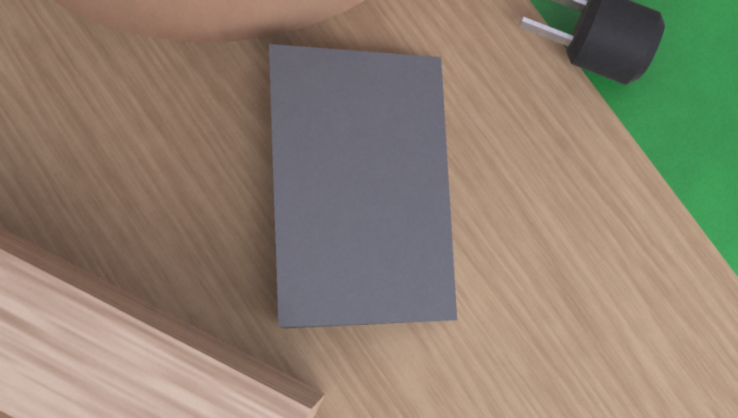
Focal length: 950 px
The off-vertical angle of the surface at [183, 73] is 90 degrees.
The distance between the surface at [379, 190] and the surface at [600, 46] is 8.3 cm.
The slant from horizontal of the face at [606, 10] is 8 degrees.
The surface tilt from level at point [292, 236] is 22 degrees.
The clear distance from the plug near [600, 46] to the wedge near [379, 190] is 2.8 cm.
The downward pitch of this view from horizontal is 82 degrees.
